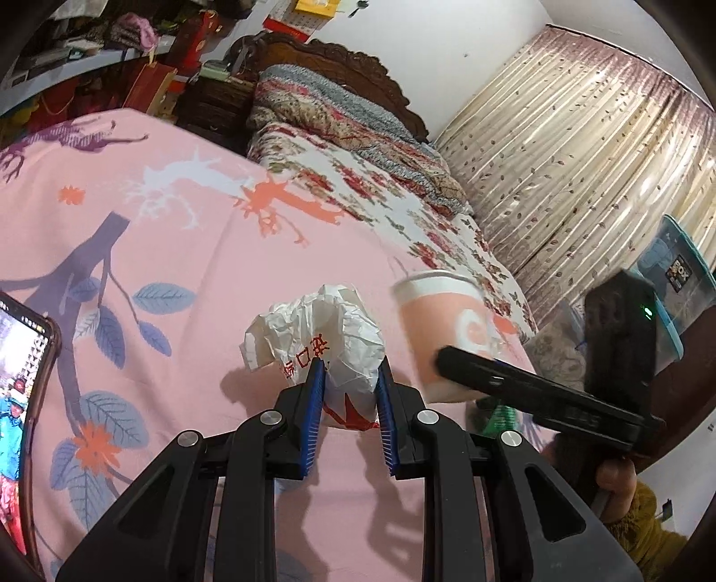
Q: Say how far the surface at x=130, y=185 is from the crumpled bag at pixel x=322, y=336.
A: 252 millimetres.
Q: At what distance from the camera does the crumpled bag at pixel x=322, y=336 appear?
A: 127 millimetres.
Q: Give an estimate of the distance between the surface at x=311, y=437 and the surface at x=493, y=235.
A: 1929 millimetres.
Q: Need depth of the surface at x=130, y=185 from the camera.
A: 189 millimetres.
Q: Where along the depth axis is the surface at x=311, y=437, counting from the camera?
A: 79 millimetres.
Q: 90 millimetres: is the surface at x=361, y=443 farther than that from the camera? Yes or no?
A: Yes.
